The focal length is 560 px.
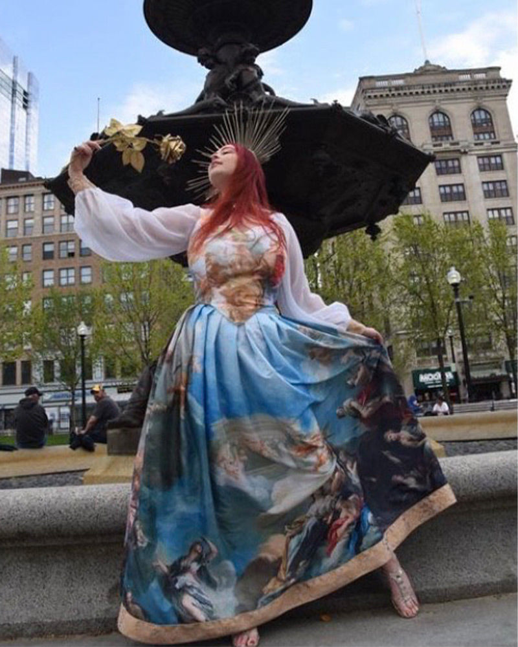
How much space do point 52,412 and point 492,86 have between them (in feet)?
178

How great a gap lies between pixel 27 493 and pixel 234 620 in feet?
3.55

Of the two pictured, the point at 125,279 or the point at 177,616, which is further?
the point at 125,279

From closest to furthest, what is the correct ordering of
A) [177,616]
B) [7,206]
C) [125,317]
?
1. [177,616]
2. [125,317]
3. [7,206]

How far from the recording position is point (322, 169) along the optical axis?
4.45 metres

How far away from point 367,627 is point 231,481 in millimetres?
795

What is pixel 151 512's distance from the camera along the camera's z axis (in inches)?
88.3

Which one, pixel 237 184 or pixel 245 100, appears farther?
pixel 245 100

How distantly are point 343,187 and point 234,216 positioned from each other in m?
2.32

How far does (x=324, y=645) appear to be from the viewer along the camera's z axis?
2115 mm

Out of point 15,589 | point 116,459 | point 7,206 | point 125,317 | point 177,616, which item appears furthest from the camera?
point 7,206

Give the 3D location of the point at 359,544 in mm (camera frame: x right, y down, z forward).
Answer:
(408, 897, 2281)

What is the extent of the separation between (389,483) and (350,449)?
22 cm

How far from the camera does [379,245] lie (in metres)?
31.5

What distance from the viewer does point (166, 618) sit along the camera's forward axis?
2.10 m

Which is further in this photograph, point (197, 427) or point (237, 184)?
point (237, 184)

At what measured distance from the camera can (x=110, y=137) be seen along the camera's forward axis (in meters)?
2.78

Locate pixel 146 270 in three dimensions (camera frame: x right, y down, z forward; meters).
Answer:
(-6.74, -3.19, 33.56)

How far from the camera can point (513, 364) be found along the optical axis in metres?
28.2

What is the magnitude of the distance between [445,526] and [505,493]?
0.32m

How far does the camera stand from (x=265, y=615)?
2.13 metres

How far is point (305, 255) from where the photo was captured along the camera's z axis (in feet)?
20.2

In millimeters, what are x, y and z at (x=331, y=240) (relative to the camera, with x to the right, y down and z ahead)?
(3727, -4295, 29047)
